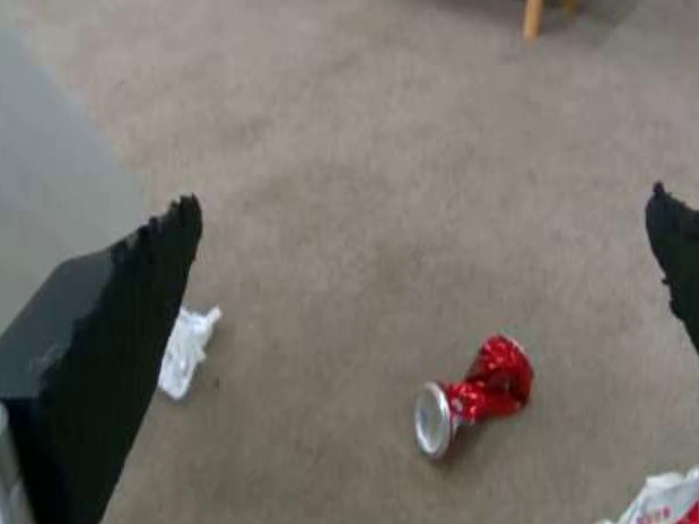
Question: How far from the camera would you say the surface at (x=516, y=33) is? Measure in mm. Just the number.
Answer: 1200

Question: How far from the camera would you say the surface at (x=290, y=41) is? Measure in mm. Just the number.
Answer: 1245

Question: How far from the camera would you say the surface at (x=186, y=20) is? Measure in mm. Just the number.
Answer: 1365

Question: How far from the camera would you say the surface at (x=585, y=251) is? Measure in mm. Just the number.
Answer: 726

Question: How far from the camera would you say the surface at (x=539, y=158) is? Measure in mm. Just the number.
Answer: 877

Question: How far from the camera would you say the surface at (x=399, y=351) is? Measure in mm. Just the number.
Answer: 643

